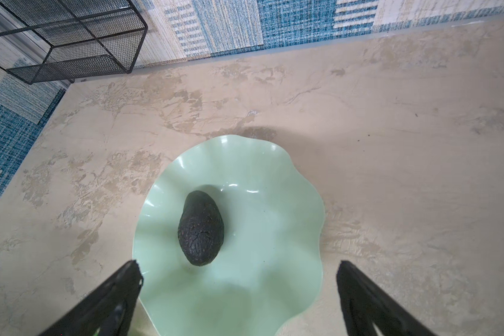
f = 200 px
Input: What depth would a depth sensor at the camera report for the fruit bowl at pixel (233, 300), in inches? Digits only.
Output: 9
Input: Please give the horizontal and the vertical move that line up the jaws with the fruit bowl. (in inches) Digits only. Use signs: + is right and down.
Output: +0, +6
